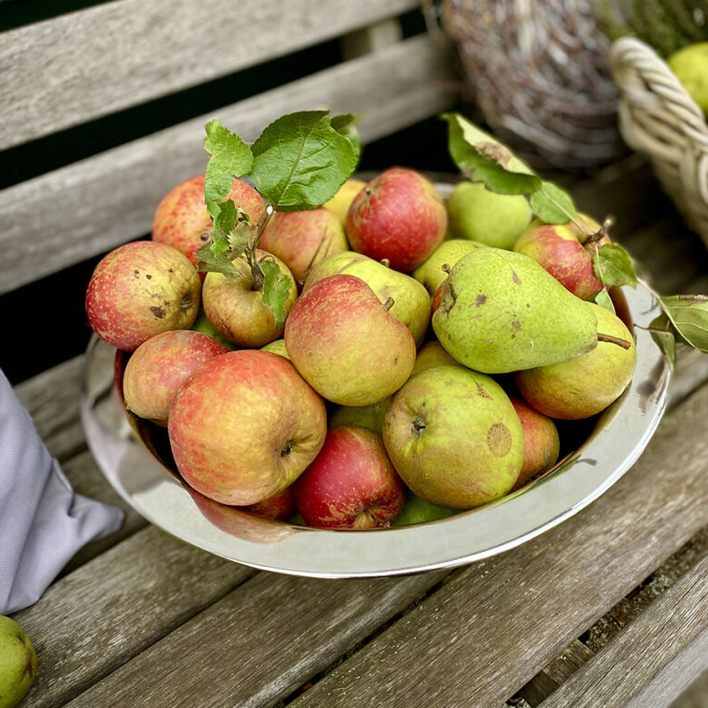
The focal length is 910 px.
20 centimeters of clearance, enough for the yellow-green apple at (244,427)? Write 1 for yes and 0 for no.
1

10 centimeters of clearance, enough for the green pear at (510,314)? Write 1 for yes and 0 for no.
1

